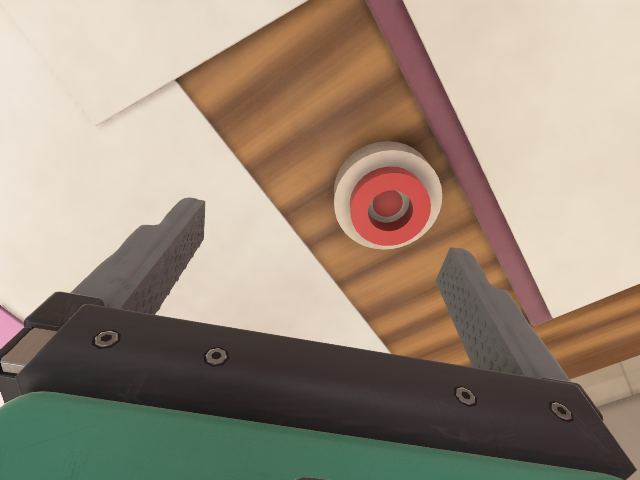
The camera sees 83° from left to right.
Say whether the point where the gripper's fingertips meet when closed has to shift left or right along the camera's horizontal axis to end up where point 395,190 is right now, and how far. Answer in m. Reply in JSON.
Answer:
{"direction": "right", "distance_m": 0.056}

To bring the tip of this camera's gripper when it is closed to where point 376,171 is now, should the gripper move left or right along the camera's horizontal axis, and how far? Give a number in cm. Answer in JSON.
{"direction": "right", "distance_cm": 4.2}

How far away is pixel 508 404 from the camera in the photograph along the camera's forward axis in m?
0.073

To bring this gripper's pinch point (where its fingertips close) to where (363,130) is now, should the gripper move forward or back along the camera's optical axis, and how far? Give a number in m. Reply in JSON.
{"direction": "forward", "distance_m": 0.136}

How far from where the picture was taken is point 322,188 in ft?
1.072

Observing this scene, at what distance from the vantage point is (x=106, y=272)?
103 millimetres

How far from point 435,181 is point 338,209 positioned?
8.2 cm

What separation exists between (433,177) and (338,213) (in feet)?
0.271

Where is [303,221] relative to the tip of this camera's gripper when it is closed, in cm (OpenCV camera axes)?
(-1.9, -1.9, 17.9)

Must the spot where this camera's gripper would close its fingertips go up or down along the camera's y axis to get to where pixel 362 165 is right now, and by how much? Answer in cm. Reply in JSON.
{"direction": "up", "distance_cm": 6.1}

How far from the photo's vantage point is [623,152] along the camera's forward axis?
0.289 meters

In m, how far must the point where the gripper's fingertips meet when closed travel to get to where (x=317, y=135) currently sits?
0.165

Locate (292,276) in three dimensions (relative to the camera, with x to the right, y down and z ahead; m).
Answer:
(-0.028, 0.038, 0.371)

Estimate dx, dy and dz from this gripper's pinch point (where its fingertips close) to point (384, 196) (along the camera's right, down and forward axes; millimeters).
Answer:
(51, -37, 134)

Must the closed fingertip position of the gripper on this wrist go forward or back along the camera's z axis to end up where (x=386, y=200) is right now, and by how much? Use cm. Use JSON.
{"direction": "forward", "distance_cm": 13.6}

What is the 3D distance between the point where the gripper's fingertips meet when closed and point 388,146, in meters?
0.156

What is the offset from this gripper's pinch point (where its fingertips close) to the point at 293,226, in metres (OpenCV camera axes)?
(-0.029, -0.014, 0.182)

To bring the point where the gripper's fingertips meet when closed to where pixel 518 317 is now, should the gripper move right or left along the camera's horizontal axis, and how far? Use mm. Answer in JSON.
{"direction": "right", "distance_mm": 66}

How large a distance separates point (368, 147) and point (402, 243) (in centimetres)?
8.9

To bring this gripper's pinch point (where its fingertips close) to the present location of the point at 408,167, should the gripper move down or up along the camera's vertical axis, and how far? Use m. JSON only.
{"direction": "up", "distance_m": 0.059}
